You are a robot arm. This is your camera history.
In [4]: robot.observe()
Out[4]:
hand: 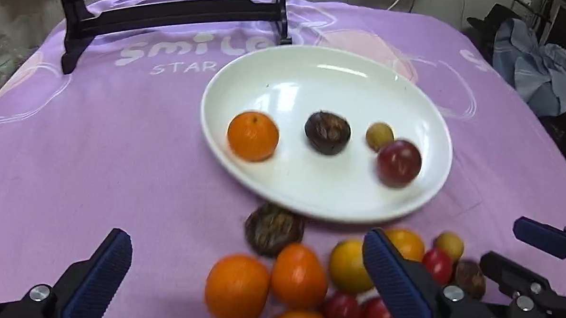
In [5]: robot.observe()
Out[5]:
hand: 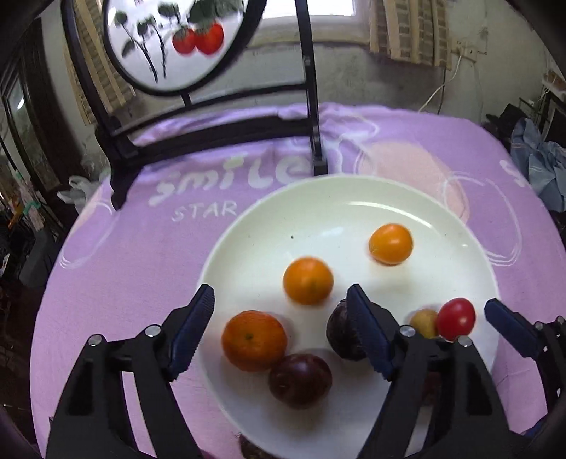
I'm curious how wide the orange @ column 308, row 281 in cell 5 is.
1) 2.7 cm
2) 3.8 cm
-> 2)
